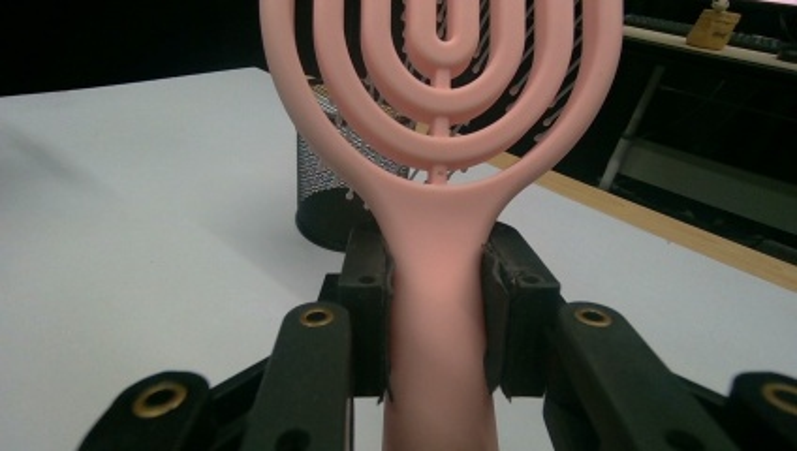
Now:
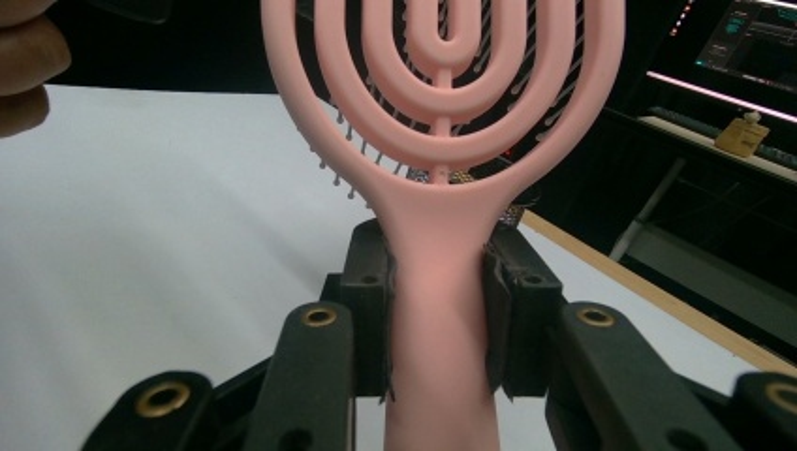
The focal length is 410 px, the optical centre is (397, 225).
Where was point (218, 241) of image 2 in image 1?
[142, 215]
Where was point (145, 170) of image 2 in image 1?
[70, 163]
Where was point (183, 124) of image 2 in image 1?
[112, 116]
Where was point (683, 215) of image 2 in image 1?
[671, 123]
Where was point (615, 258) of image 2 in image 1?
[607, 183]
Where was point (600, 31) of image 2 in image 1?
moved
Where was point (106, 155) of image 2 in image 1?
[30, 155]
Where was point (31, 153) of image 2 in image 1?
out of view
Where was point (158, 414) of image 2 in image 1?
on the gripper
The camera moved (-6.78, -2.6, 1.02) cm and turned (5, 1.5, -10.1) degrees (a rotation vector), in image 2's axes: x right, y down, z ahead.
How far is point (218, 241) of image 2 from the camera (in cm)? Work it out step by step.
Same point in image 1: (142, 215)
Lens distortion: small
Without the rotation = (142, 215) rotated by (-5, -1.5, 10.1) degrees = (130, 205)
Disparity in x = 130 - 218 = -88 px
Pixels from centre = 130 - 397 = -267 px
Depth = (focal length · move right - pixels from centre · move ahead) / disparity = (410 · (-6.78) - (-267) · 1.02) / (-88) = (-2779.8 - (-272.34)) / (-88) = -2507.46 / (-88) = 28.5 cm
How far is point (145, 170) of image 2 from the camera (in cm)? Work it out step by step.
Same point in image 1: (70, 163)
Lens distortion: small
Without the rotation = (70, 163) rotated by (-5, -1.5, 10.1) degrees = (70, 141)
Disparity in x = 70 - 145 = -75 px
Pixels from centre = 70 - 397 = -327 px
Depth = (focal length · move right - pixels from centre · move ahead) / disparity = (410 · (-6.78) - (-327) · 1.02) / (-75) = (-2779.8 - (-333.54)) / (-75) = -2446.26 / (-75) = 32.6 cm
